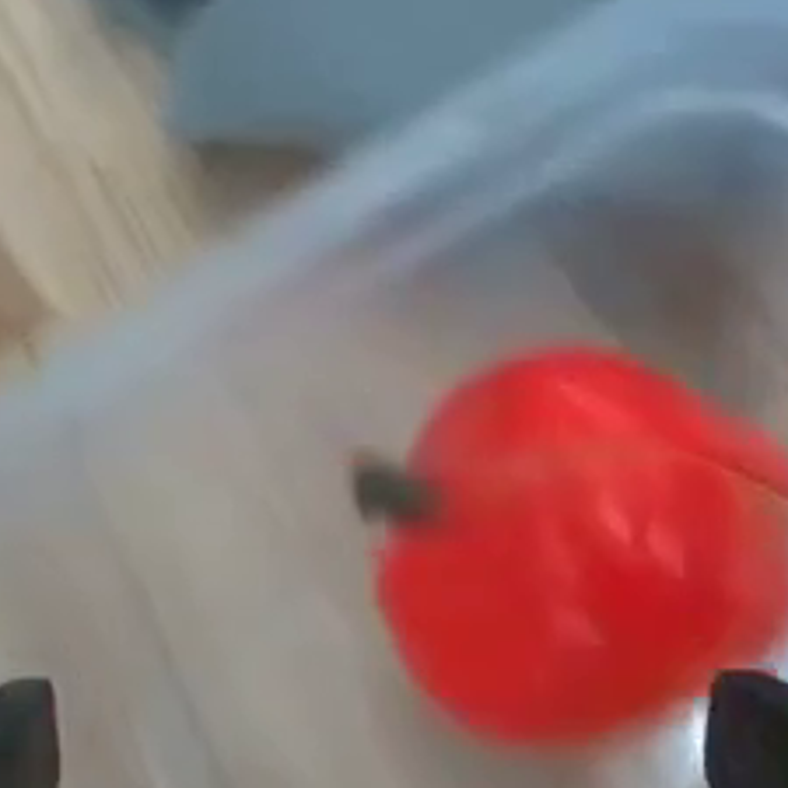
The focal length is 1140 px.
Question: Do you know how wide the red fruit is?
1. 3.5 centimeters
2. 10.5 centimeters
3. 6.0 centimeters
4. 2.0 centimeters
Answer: 3.

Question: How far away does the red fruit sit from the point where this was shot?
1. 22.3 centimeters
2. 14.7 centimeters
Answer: 2.

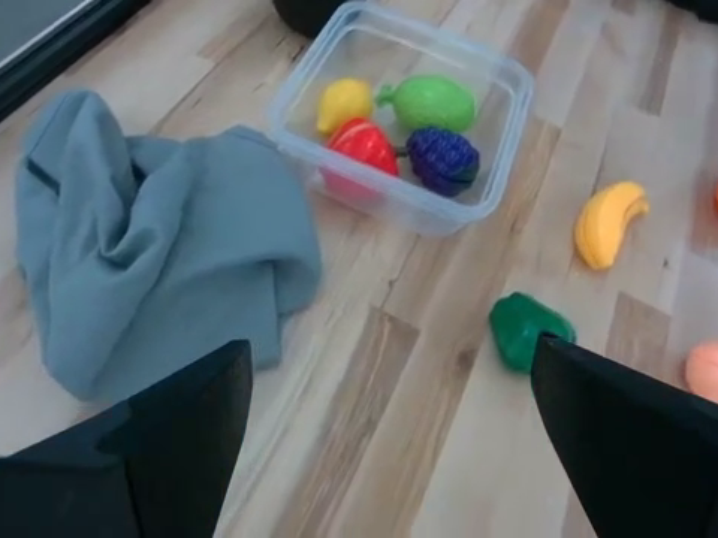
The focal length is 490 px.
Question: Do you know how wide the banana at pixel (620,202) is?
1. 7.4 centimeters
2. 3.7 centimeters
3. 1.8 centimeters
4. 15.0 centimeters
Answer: 2.

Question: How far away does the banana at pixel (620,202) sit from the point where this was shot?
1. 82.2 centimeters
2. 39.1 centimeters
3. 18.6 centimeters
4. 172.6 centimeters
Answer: 2.

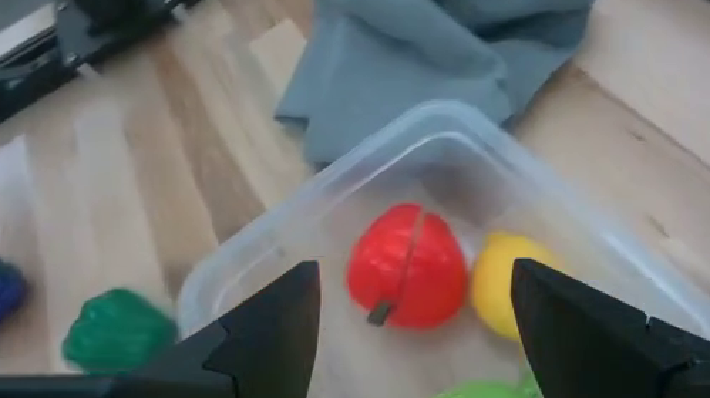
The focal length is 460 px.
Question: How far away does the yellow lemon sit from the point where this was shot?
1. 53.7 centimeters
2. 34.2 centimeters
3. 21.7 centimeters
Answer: 3.

